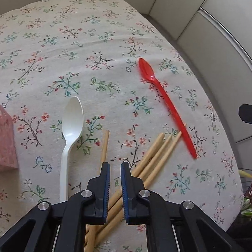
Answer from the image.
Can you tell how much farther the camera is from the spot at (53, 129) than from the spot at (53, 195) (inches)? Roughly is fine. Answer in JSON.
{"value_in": 1}
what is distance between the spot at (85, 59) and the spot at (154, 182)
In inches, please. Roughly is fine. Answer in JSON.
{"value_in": 9}
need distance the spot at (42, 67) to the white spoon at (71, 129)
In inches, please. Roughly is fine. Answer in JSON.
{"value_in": 5}
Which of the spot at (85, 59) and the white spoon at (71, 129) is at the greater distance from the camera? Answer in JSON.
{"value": "spot at (85, 59)"}
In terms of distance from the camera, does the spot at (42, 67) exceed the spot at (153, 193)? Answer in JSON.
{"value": true}
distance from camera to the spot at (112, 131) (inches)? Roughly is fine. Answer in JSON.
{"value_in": 7}
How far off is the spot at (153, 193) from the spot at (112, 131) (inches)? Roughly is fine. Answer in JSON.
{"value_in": 5}
